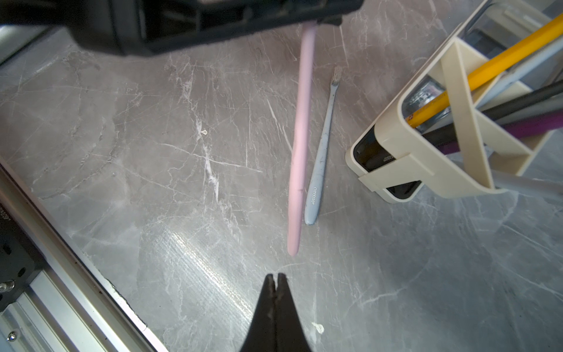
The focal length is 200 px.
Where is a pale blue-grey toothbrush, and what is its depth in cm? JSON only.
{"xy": [317, 177], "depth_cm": 23.0}
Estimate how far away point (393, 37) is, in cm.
26.5
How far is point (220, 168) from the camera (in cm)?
24.6
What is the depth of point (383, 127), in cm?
14.4
